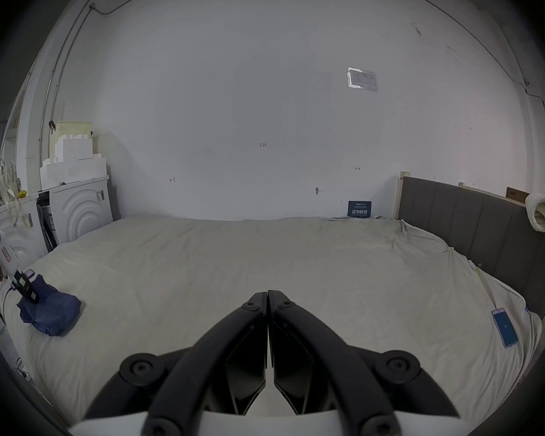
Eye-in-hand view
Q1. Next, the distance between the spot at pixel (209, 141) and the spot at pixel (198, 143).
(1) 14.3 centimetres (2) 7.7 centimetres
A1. (2) 7.7 centimetres

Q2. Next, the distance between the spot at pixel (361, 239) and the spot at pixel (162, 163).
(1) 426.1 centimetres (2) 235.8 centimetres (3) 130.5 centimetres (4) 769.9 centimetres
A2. (3) 130.5 centimetres

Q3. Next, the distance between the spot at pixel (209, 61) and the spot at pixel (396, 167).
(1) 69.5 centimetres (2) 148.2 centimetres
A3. (2) 148.2 centimetres

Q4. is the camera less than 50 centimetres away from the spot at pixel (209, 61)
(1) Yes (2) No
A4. (2) No

